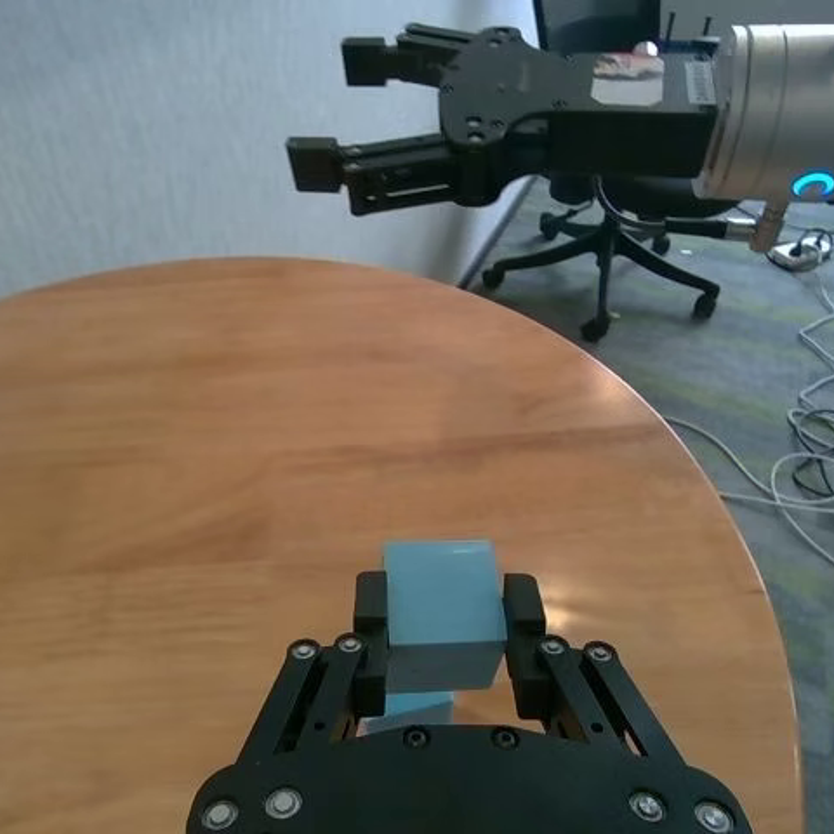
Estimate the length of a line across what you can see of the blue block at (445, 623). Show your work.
True span ≈ 4.0 cm
Endpoints: (443, 543), (447, 689)
Span in pixels = √((447 − 443)² + (689 − 543)²) = 146 px
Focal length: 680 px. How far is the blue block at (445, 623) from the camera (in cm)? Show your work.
Depth = focal length × true span / span in pixels = 680 × 4.0 / 146 = 18.6 cm
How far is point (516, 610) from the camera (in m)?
0.167
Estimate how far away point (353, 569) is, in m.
0.334
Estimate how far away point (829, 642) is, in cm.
112.6
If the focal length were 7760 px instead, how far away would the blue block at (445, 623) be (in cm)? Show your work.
Depth = focal length × true span / span in pixels = 7760 × 4.0 / 146 = 212.6 cm
